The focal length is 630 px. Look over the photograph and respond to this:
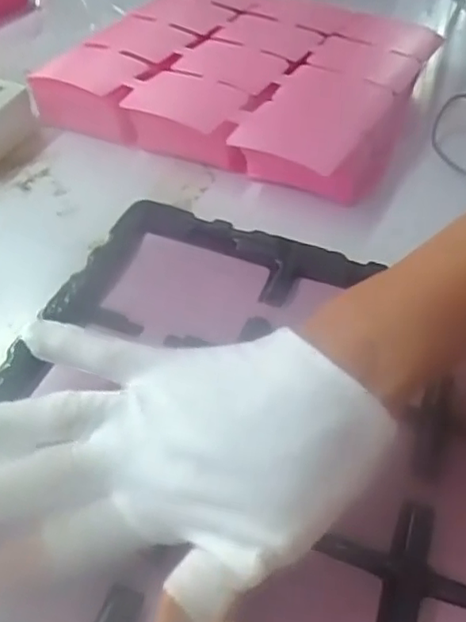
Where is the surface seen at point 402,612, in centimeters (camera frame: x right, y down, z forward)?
(6.9, 12.3, 25.9)

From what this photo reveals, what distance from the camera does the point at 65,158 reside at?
53.3 centimetres

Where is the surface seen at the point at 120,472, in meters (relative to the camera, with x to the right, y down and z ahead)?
(-0.044, 0.063, 0.250)

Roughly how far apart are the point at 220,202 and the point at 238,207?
0.015m

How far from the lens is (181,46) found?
0.604 m

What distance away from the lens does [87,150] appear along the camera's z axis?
54.9cm

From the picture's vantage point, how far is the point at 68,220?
1.576 ft

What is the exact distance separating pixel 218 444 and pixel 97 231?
0.870 feet

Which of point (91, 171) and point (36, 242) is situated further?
point (91, 171)

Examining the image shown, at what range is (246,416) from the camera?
0.805 ft

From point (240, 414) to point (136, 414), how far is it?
0.045 m

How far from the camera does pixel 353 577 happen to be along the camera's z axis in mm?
267

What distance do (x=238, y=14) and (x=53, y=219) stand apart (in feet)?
1.133

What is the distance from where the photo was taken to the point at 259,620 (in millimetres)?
251

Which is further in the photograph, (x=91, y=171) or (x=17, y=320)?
(x=91, y=171)

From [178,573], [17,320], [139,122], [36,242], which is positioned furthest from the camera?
[139,122]

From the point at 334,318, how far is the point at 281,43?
50.5 centimetres

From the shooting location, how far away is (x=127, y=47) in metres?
0.590

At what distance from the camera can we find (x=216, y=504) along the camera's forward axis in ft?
0.768

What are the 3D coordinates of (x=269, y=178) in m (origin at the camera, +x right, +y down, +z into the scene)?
(0.031, -0.110, 0.522)

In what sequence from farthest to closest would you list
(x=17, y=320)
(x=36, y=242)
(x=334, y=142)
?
(x=334, y=142)
(x=36, y=242)
(x=17, y=320)

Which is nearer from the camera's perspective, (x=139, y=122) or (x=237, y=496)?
(x=237, y=496)

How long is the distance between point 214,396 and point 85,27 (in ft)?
1.868
